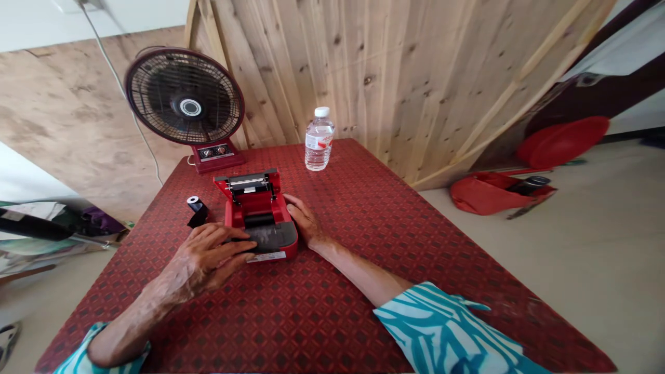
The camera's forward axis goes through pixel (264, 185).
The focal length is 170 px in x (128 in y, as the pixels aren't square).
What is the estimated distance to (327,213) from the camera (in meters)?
0.395

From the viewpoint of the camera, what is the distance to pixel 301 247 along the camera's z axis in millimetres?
334

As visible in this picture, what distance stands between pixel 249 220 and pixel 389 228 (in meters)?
0.293

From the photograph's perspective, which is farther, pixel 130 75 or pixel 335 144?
pixel 335 144

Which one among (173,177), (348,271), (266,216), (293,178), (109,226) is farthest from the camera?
(109,226)

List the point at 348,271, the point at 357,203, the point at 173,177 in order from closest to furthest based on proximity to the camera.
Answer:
1. the point at 348,271
2. the point at 357,203
3. the point at 173,177

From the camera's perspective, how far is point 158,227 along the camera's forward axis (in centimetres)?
42.2

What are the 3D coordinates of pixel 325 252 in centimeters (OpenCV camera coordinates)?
(10.5, 15.3, 28.6)

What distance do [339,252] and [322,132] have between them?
13.40 inches

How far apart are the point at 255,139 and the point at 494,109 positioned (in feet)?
3.884

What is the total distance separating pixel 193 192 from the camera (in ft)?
1.706

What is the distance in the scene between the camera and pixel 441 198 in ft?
4.152

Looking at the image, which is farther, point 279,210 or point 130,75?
point 130,75

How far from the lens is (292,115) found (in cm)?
72.5

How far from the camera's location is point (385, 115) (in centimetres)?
77.1

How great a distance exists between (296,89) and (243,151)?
38.3cm

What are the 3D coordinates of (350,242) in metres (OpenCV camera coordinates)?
(0.171, 0.151, 0.331)

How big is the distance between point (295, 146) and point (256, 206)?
425mm

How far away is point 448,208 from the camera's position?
4.078 ft

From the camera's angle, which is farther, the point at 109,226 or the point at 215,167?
the point at 109,226

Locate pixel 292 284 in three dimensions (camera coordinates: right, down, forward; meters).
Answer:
(0.047, 0.224, 0.284)

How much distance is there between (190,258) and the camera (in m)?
0.193

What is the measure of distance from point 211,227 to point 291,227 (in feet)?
0.403
